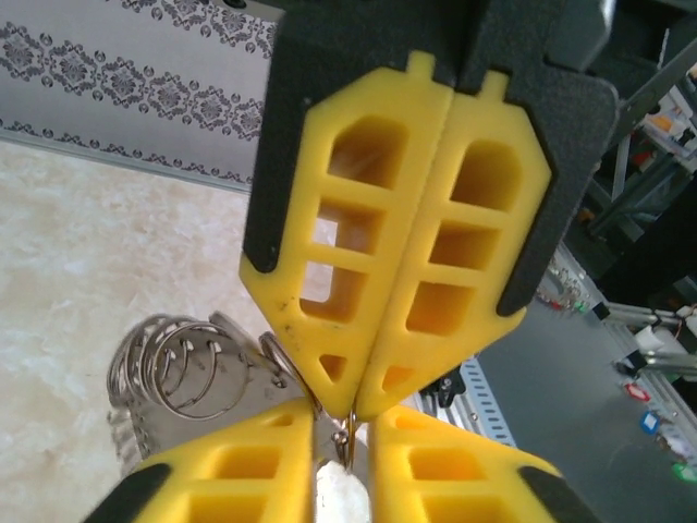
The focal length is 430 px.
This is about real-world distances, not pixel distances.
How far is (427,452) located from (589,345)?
2.678ft

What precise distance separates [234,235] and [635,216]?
3.737 m

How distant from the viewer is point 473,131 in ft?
0.211

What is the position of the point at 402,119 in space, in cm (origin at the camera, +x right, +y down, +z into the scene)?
(0.9, -2.1, 6.3)

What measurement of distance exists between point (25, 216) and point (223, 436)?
1.684 feet

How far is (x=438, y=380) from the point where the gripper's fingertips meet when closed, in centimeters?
46.7

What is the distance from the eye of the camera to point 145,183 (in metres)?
0.575

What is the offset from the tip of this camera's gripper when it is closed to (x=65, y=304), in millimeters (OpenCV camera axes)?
(-268, 4, 319)

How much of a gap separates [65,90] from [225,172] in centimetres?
24.5

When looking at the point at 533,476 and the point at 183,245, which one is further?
the point at 183,245

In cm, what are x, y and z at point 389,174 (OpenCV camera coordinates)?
(0.8, -1.4, 6.8)

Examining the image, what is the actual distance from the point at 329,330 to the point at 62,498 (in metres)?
0.349

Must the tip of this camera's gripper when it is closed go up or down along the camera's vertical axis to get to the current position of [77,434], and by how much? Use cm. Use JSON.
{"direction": "down", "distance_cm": 10.2}

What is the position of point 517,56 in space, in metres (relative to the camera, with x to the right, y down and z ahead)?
(0.025, -0.030, 0.060)

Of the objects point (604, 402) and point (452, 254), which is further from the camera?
point (604, 402)

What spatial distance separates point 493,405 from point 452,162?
56.1cm

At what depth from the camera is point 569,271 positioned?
0.909 meters

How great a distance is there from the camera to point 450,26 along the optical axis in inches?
2.39

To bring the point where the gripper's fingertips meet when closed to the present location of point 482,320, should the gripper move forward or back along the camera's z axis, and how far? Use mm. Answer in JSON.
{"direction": "back", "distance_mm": 17}

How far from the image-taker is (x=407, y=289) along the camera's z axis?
0.073 meters

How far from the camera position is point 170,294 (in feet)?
1.544

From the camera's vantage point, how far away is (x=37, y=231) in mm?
455

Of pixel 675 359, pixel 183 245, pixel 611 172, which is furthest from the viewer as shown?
pixel 611 172

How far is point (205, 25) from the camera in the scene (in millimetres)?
557

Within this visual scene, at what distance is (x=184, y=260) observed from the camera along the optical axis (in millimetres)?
512

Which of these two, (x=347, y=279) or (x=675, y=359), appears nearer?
(x=347, y=279)

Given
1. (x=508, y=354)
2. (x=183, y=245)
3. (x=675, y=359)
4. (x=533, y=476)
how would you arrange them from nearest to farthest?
1. (x=533, y=476)
2. (x=183, y=245)
3. (x=508, y=354)
4. (x=675, y=359)
